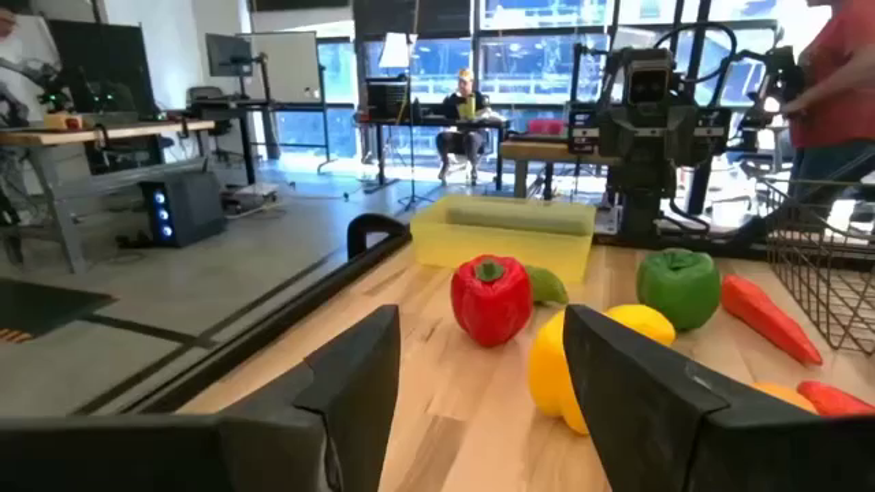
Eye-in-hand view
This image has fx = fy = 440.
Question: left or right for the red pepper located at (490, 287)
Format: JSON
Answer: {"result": "right"}

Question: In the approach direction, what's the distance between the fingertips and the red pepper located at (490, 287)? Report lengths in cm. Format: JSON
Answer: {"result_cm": 28}

